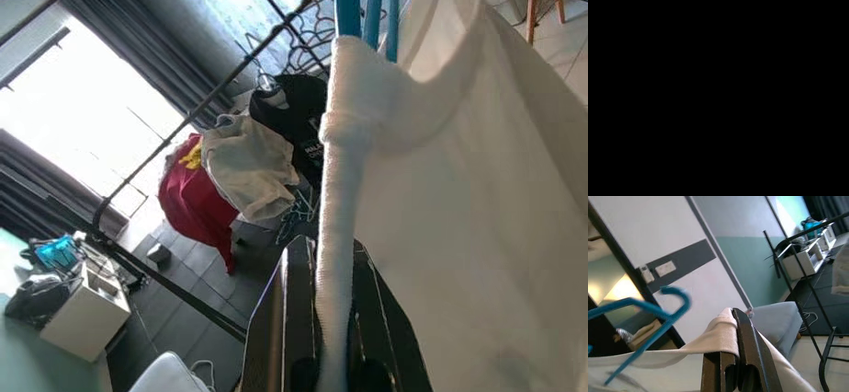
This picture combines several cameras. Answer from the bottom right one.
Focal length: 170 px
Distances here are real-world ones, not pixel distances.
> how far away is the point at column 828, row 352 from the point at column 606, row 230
Around 158.2 cm, point to point.
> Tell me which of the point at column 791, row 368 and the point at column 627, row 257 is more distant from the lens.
The point at column 627, row 257, by depth.
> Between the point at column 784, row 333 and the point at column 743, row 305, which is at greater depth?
That's the point at column 743, row 305.
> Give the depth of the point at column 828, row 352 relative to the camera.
Somewhere near 100.3 cm.
